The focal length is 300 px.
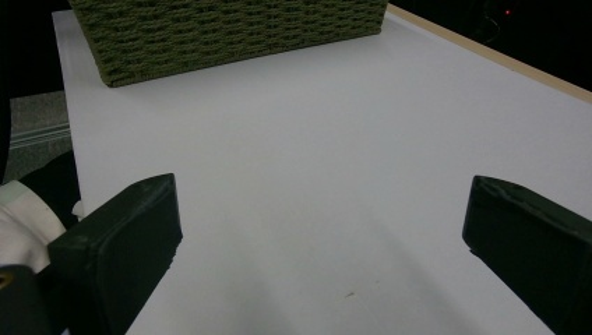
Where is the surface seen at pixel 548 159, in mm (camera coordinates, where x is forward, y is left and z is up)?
(266, -223, 6)

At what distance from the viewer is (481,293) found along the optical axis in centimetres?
17.5

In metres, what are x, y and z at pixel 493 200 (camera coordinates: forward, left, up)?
(0.080, -0.053, -0.009)

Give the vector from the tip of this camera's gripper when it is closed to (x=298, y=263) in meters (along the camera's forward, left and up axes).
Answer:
(0.072, 0.007, -0.052)

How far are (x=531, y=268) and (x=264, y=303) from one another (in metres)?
0.13

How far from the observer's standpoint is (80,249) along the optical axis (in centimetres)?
5.5

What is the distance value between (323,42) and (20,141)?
1251mm

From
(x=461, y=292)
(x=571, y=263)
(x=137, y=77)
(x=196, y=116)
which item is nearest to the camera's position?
(x=571, y=263)

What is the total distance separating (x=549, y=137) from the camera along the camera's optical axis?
0.29 metres

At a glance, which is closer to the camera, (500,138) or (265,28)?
(500,138)

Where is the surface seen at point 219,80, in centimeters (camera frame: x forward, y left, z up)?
(33.4, 8.3, 9.6)

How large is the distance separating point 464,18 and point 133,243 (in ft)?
5.62

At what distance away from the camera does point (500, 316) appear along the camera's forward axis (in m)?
0.17

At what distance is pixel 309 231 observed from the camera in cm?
20.0

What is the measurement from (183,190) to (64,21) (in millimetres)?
396

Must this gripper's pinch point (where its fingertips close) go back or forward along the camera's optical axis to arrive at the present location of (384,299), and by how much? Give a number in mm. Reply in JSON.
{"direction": "forward", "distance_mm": 58}

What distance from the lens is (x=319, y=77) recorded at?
0.35m

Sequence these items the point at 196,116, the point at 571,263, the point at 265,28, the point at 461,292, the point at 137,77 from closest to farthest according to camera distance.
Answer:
the point at 571,263 < the point at 461,292 < the point at 196,116 < the point at 137,77 < the point at 265,28

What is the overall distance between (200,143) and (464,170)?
0.729 feet

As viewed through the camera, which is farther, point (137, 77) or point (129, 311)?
point (137, 77)

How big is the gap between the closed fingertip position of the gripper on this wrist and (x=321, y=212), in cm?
10.3

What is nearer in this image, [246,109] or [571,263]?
[571,263]

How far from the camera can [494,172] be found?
9.91 inches

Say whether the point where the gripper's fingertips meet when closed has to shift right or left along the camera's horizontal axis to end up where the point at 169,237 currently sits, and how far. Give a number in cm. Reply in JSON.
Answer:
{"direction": "left", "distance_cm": 4.3}

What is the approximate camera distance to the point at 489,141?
28.2cm

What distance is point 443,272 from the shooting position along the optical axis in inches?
7.23

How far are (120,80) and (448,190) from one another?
1.068ft
